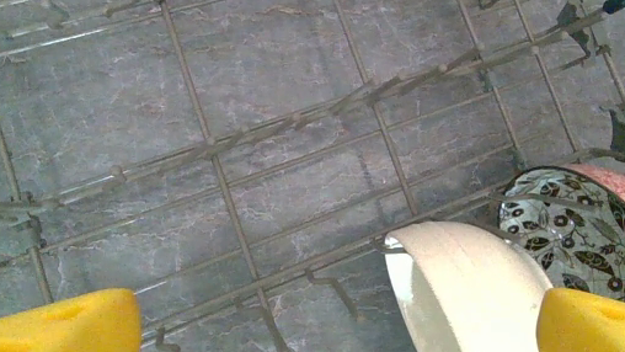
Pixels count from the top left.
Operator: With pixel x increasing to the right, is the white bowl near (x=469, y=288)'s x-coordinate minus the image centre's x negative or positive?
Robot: positive
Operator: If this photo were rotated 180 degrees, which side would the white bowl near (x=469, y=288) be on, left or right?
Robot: left
